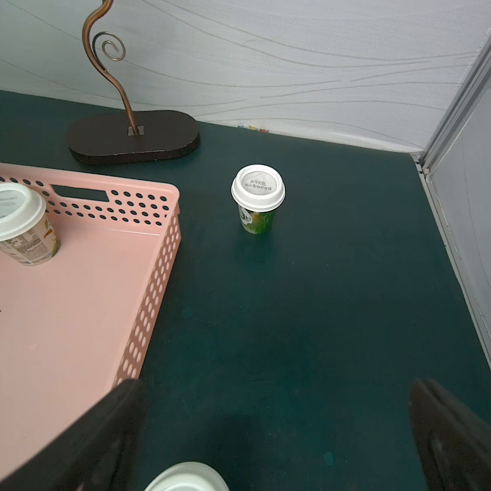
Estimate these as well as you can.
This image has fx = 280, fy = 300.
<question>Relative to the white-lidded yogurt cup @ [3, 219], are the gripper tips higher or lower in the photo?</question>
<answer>The gripper tips are lower in the photo.</answer>
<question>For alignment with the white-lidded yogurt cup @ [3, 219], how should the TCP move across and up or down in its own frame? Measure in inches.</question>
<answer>Move the gripper 11.1 inches to the left and 0.9 inches down.</answer>
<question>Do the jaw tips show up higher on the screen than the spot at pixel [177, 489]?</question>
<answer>Yes.</answer>
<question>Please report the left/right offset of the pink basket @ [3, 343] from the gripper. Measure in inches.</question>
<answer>Estimate: 11.4 inches to the left.</answer>
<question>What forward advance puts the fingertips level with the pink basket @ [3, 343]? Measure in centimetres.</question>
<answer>15.2 centimetres along the approach axis.</answer>
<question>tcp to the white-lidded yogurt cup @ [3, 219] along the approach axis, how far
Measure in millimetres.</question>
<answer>Close to 200 millimetres.</answer>
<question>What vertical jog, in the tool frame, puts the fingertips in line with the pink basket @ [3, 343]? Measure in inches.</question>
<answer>The gripper's vertical error to the pink basket @ [3, 343], expressed in its own frame, is 5.4 inches down.</answer>
